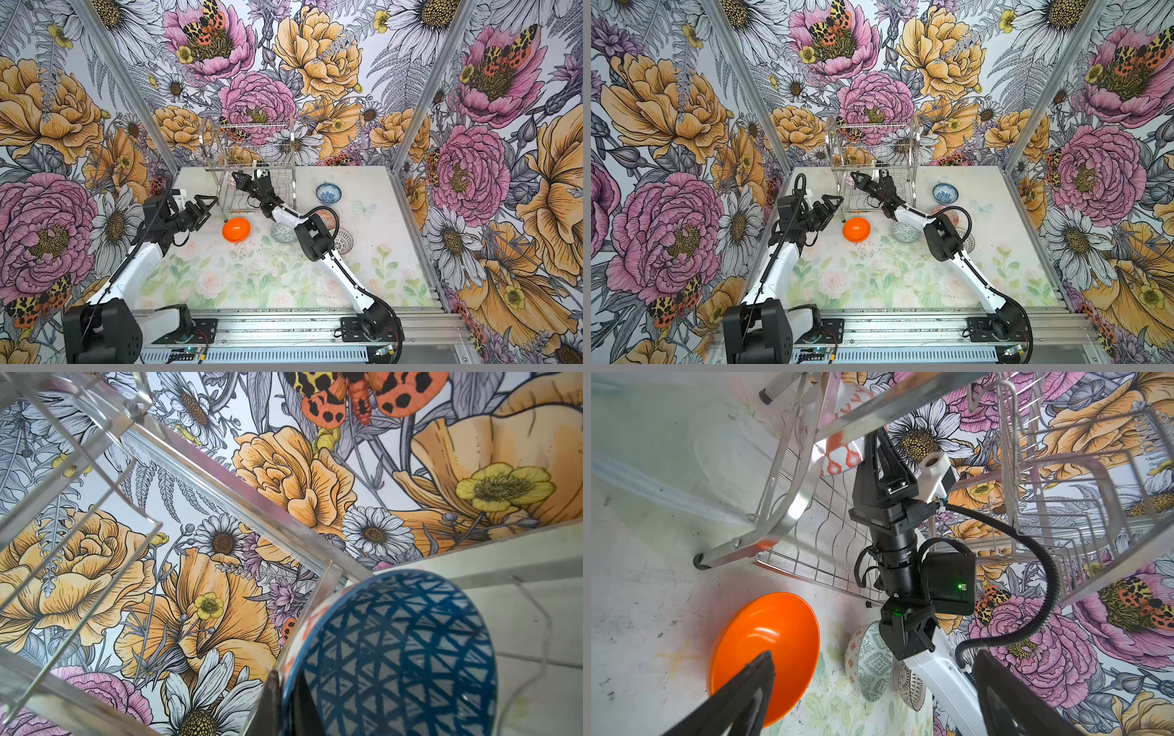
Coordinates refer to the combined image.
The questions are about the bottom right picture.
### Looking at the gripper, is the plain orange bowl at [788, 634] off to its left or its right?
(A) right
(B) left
B

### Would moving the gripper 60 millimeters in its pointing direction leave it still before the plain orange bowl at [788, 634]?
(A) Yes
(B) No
A

